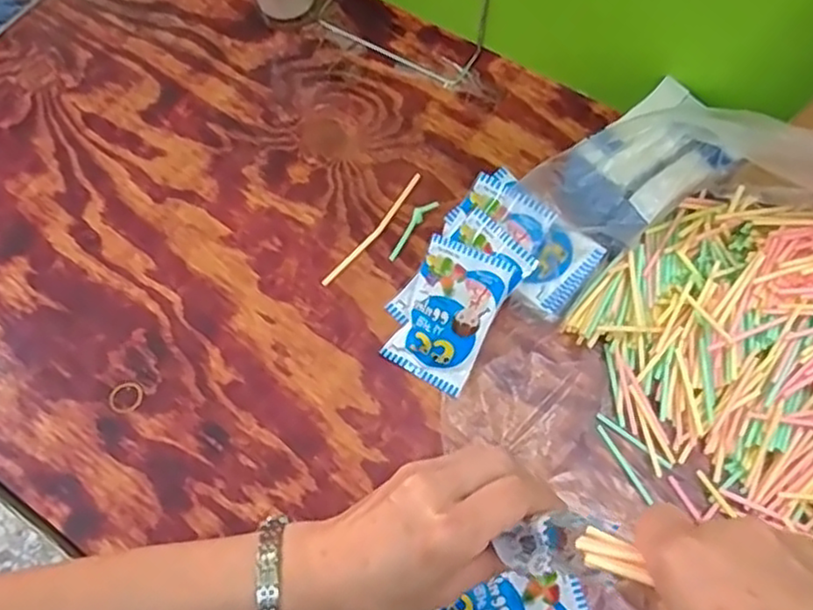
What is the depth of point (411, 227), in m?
0.55
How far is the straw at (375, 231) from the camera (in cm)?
55.0
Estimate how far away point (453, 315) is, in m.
0.49
